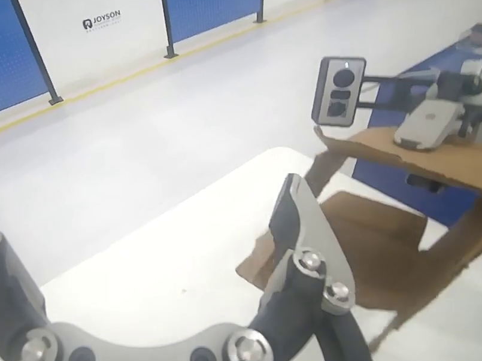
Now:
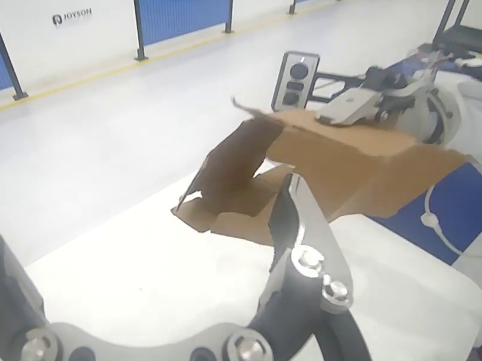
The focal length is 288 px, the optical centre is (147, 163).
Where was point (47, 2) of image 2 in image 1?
[76, 8]
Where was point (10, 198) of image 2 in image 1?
[51, 200]
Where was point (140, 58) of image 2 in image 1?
[170, 55]
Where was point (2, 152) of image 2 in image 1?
[41, 156]
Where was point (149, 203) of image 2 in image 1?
[187, 207]
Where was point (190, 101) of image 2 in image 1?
[223, 96]
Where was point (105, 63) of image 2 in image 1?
[135, 63]
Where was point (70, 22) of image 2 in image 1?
[100, 25]
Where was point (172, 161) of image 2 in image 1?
[207, 159]
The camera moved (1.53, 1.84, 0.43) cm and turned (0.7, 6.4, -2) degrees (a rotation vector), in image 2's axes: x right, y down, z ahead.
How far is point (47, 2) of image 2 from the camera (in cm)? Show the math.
Match in image 1: (76, 8)
Lens distortion: small
Corrected for the turn = (76, 8) rotated by (-0.7, -6.4, 2) degrees = (47, 4)
Shift in y = 4 - 2 = 2 px, too small to triangulate
Depth by eye ≈ 269.7 cm
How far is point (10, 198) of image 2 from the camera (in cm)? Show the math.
Match in image 1: (51, 200)
Lens distortion: small
Corrected for the turn = (51, 200) rotated by (-0.7, -6.4, 2) degrees = (12, 201)
Shift in y = 201 - 198 = 3 px, too small to triangulate
Depth by eye ≈ 178.5 cm
